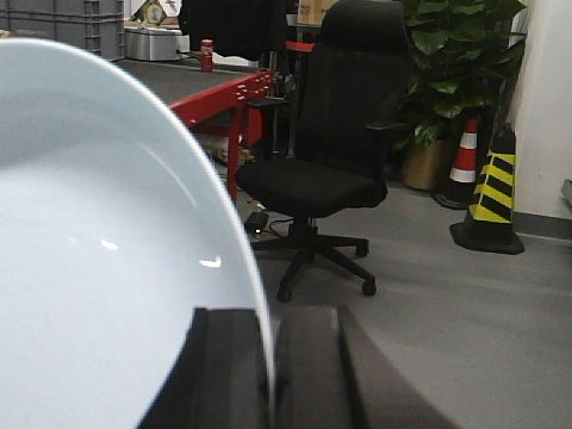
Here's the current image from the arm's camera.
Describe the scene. A large, smooth, pale dish-like object fills the left side of the view, very close to the camera. Behind it are a black office chair and a dark-topped table with a red frame. Further back there are a leafy plant, two traffic cones and a pale wall.
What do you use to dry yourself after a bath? A towel
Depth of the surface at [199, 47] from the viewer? Approx. 2.7 meters.
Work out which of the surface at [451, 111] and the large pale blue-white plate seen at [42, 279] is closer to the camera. The large pale blue-white plate seen at [42, 279].
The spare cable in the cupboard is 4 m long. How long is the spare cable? The spare cable is 4 m long.
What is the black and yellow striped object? It is a traffic cone.
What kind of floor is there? It is a smooth, plain grey indoor floor.
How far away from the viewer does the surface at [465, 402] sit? Approx. 1.8 meters.
